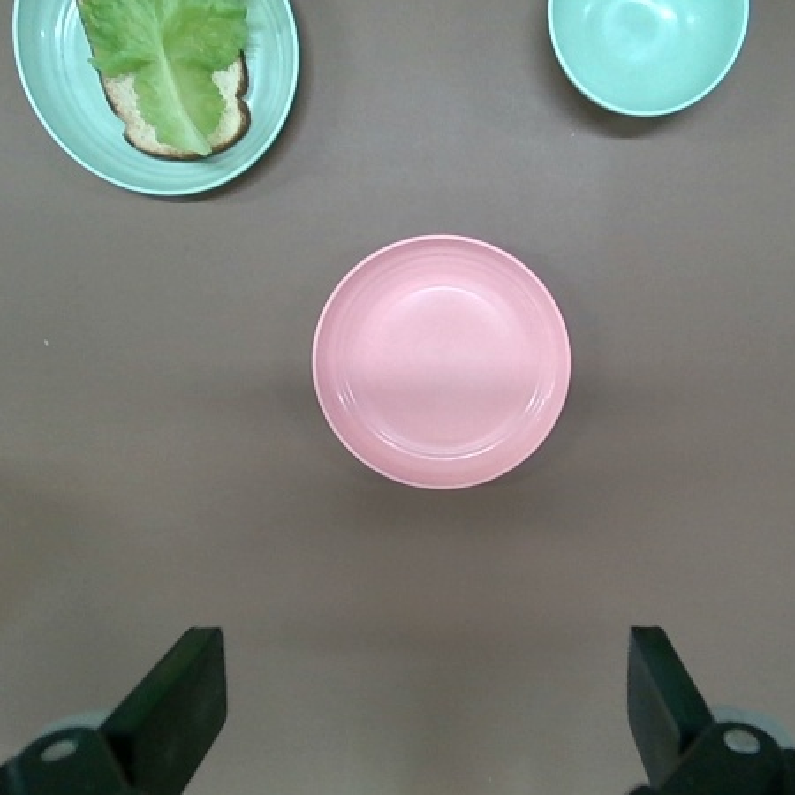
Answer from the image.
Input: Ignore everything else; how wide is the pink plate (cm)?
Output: Best guess: 20.0cm.
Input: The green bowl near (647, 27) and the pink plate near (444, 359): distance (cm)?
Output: Approximately 28.8cm.
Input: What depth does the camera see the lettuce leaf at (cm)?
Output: 47.2cm.
